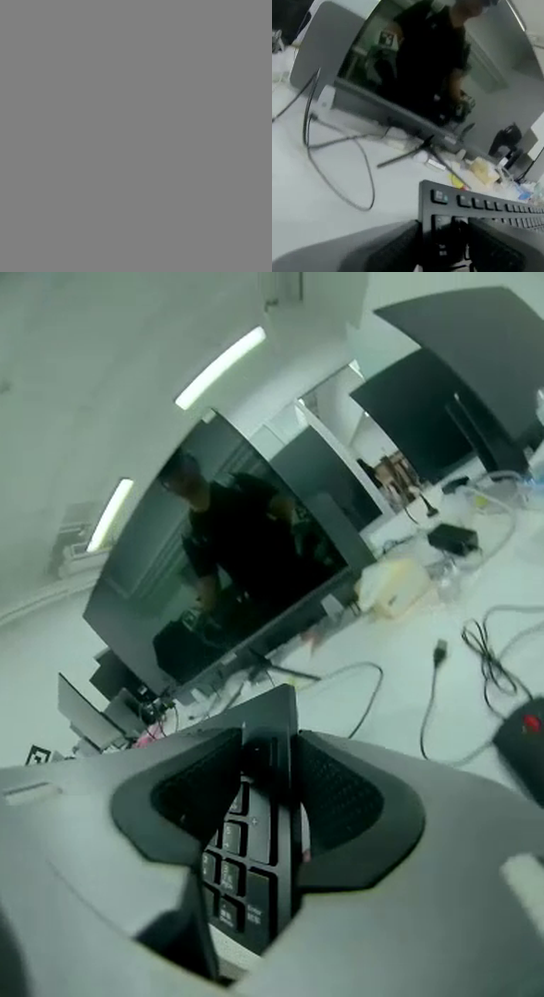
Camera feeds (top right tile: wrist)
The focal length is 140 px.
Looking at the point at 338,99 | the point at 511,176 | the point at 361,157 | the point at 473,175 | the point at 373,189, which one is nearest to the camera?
the point at 373,189

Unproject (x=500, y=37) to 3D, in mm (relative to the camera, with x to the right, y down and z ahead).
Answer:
(199, -239, 246)

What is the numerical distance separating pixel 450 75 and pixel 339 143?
0.287 meters

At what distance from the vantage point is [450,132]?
14.96 inches

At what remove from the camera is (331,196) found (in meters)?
0.206

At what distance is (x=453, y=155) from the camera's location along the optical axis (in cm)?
63.6

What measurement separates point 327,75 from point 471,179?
61.2 centimetres

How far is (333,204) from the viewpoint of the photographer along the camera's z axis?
0.197m

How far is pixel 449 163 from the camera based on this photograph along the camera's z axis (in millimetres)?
528

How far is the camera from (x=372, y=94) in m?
0.289

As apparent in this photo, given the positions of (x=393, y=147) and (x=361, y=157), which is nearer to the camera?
(x=361, y=157)

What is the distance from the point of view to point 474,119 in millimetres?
372

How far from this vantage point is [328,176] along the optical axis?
0.233 meters

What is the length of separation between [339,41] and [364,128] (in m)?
0.237

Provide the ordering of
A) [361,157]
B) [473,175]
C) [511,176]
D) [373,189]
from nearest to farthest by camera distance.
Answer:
[373,189], [361,157], [473,175], [511,176]

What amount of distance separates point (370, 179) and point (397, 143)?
0.513 feet

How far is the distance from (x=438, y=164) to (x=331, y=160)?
33.0 centimetres

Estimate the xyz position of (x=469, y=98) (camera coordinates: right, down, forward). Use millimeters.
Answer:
(153, -100, 331)

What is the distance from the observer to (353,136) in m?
0.350

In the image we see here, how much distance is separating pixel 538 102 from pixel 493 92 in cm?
23.7

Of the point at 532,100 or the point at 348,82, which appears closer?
the point at 348,82

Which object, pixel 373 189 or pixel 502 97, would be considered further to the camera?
pixel 502 97

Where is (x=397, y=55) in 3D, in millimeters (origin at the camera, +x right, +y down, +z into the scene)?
(-25, -154, 256)
